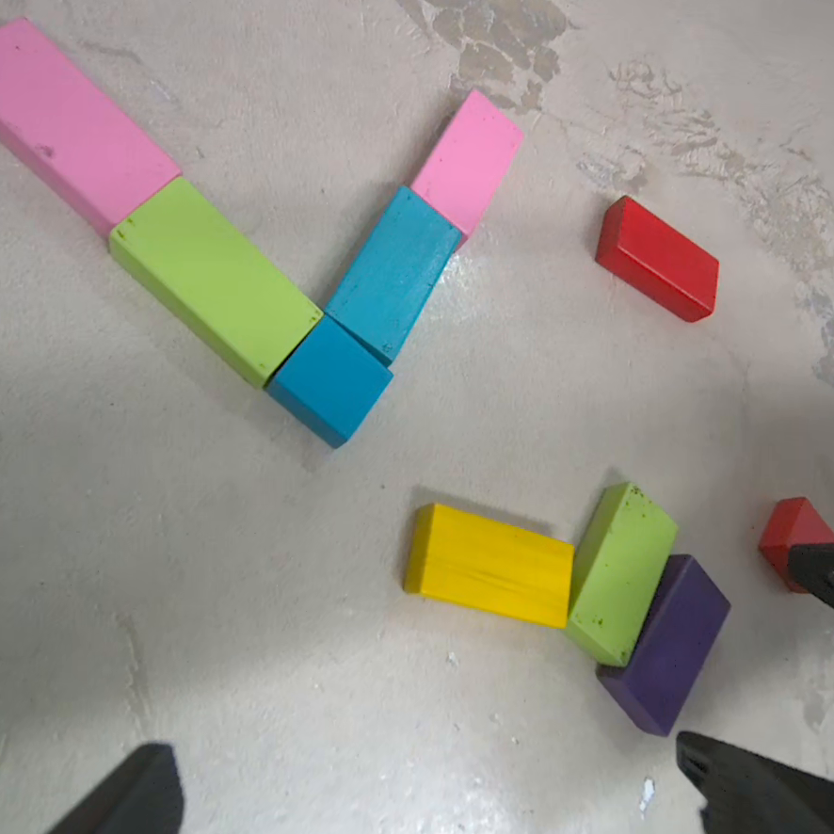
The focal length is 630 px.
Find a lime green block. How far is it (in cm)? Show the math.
Pixel: (181, 248)
Endpoints: (180, 317), (252, 243)
Size in the image = √((252 − 180)² + (317 − 243)²) = 103 px
Physical size ≈ 3.2 cm
Depth = focal length × physical size / size in the image = 630 × 3.2 / 103 = 19.6 cm
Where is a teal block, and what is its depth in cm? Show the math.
Pixel: (407, 252)
Endpoints: (359, 253), (429, 295)
Size in the image = √((429 − 359)² + (295 − 253)²) = 82 px
Physical size ≈ 2.8 cm
Depth = focal length × physical size / size in the image = 630 × 2.8 / 82 = 21.5 cm
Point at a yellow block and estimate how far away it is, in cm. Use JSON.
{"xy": [489, 566], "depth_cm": 21.6}
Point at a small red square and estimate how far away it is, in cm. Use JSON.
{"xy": [795, 526], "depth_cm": 29.1}
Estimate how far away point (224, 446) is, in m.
0.199
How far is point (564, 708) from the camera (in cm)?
23.2
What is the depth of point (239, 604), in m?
0.190
